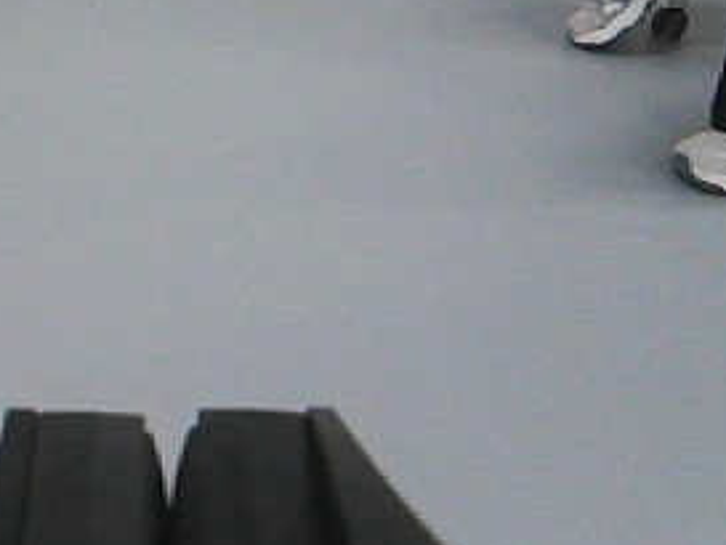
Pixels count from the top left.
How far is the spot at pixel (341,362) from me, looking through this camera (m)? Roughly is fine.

1.6 metres.

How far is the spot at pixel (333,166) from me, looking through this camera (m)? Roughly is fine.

1.9 metres.

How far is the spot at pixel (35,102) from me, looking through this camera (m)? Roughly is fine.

2.0 metres.

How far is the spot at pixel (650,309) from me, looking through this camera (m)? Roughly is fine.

1.7 metres.

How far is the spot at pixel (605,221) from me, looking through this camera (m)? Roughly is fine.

1.9 metres.

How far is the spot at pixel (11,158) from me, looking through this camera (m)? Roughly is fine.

1.9 metres.

